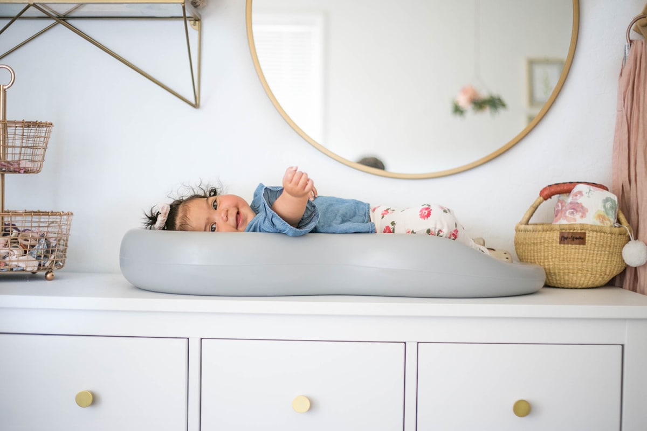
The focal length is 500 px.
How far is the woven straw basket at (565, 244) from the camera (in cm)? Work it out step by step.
Edges: (514, 235), (629, 235)
True span ≈ 32.0 cm
Span in the image = 629 − 514 = 115 px
Depth = focal length × true span ÷ span in the image = 500 × 32.0 ÷ 115 = 139.1 cm
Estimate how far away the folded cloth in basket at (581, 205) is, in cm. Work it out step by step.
Edges: (556, 203), (618, 206)
True span ≈ 17.6 cm
Span in the image = √((618 − 556)² + (206 − 203)²) = 62 px
Depth = focal length × true span ÷ span in the image = 500 × 17.6 ÷ 62 = 141.9 cm
